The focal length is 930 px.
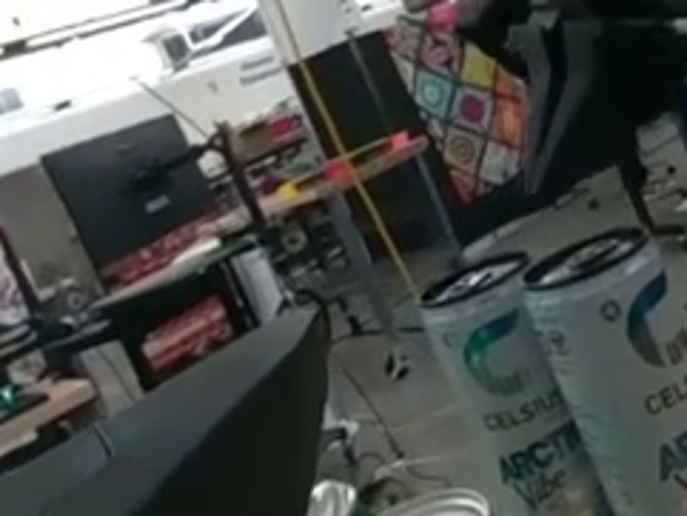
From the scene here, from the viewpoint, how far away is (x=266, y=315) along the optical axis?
359.0 cm

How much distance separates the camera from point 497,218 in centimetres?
574.4

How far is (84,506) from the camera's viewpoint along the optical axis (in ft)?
0.217

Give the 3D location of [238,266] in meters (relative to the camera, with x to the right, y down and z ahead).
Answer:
(-0.376, 0.027, 3.569)

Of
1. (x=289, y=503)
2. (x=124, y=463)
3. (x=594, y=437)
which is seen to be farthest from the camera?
(x=594, y=437)

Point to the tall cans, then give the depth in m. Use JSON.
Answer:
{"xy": [637, 440], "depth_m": 0.324}

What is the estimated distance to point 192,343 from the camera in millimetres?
3643

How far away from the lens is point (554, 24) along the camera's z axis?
38.4 cm

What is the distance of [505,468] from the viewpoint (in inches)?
14.38

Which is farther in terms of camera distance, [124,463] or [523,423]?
[523,423]

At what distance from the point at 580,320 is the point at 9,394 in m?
2.935

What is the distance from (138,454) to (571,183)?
1.098 feet

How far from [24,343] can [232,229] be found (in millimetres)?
836

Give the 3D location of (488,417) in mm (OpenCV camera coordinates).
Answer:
(58, 62, 363)

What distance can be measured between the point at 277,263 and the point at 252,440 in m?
3.578

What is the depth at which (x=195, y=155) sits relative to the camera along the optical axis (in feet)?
11.695

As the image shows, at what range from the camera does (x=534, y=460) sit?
0.360 meters

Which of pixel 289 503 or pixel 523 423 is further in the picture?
pixel 523 423
